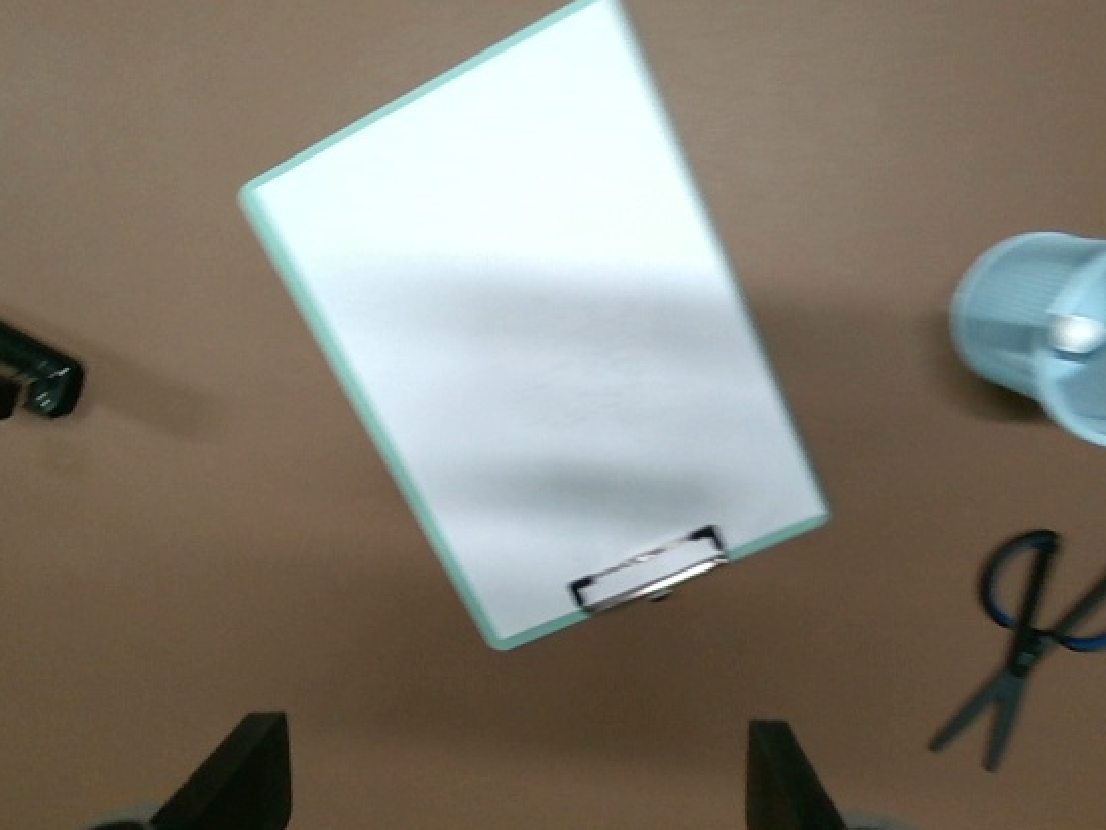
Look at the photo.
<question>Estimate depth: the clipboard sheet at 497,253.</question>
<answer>It's roughly 42.3 cm from the lens.</answer>
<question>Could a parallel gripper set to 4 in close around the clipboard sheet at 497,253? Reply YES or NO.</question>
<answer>NO.</answer>
